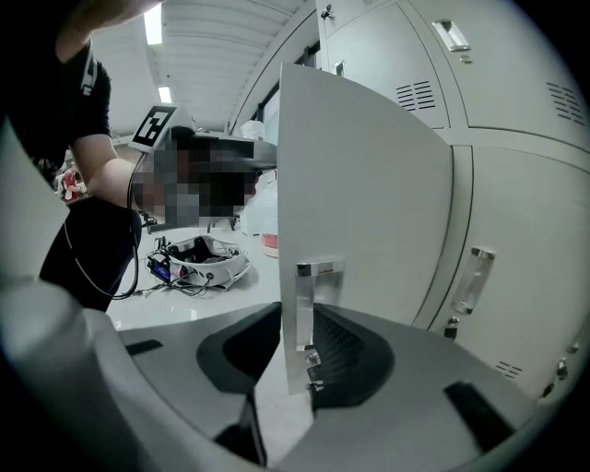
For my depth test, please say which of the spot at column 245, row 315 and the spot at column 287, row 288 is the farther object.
the spot at column 287, row 288

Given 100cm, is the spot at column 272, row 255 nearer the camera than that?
yes

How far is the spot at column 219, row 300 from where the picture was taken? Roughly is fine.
50cm

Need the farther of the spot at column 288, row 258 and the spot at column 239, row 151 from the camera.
the spot at column 239, row 151

